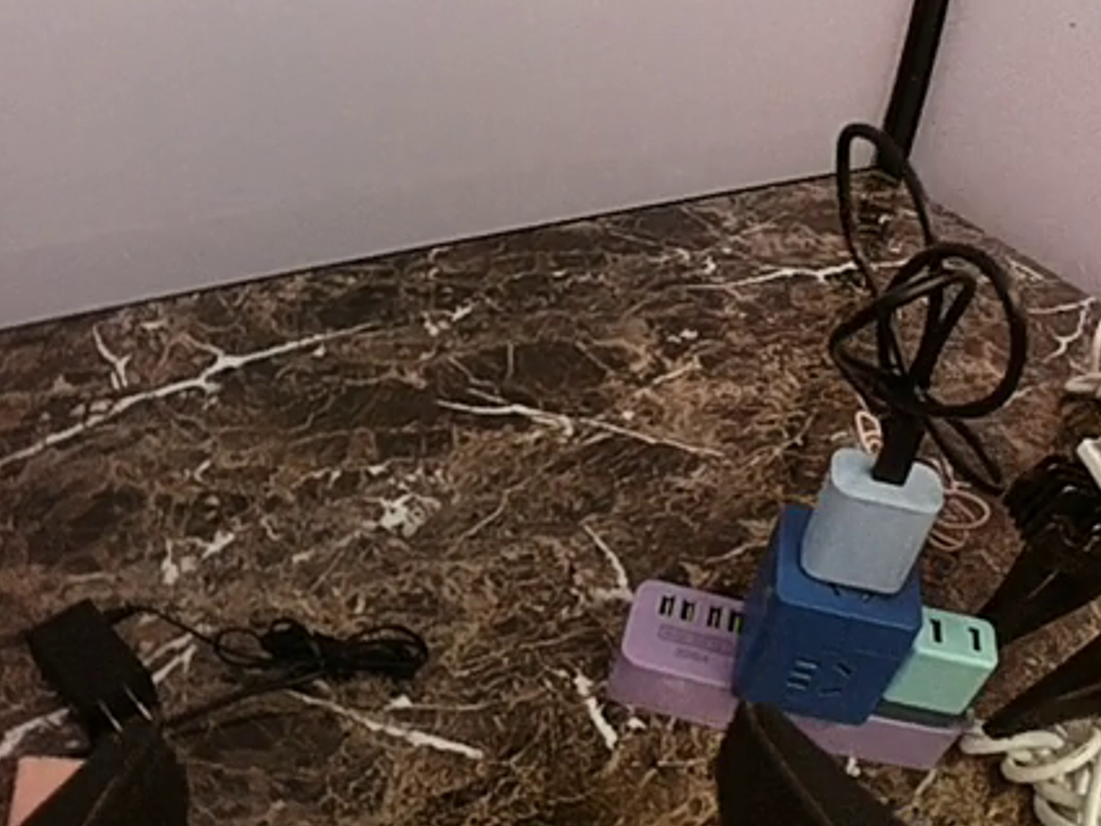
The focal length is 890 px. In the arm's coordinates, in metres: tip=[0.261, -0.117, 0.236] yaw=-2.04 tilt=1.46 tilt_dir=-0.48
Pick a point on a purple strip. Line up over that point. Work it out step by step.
Purple strip: at (687, 646)
Going straight down, the gripper lands: below the image
Gap right in the image ≈ 0.118 m
Gap up in the image ≈ 0.167 m
Image right, in the arm's axes = (cos(yaw), sin(yaw)) = (cos(-2.04), sin(-2.04)) = (-0.452, -0.892)
Image up, in the arm's axes = (-sin(yaw), cos(yaw)) = (0.892, -0.452)
Move = gap right × image right + gap up × image up = 0.118 × (-0.452, -0.892) + 0.167 × (0.892, -0.452) = (0.096, -0.181) m
Goal = tip + move = (0.261, -0.117) + (0.096, -0.181) = (0.357, -0.298) m
Length of the move = √(0.096² + (-0.181)²) = 0.205 m
Already lined up (within 0.02 m)? 0.205 ≥ 0.02, so no
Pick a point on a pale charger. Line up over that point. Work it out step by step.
Pale charger: at (871, 524)
Going straight down, the gripper lands: below the image
Gap right in the image ≈ 0.155 m
Gap up in the image ≈ 0.143 m
Image right, in the arm's axes = (cos(yaw), sin(yaw)) = (cos(-2.04), sin(-2.04)) = (-0.452, -0.892)
Image up, in the arm's axes = (-sin(yaw), cos(yaw)) = (0.892, -0.452)
Move = gap right × image right + gap up × image up = 0.155 × (-0.452, -0.892) + 0.143 × (0.892, -0.452) = (0.057, -0.203) m
Goal = tip + move = (0.261, -0.117) + (0.057, -0.203) = (0.318, -0.320) m
Length of the move = √(0.057² + (-0.203)²) = 0.211 m
Already lined up (within 0.02 m)? 0.211 ≥ 0.02, so no
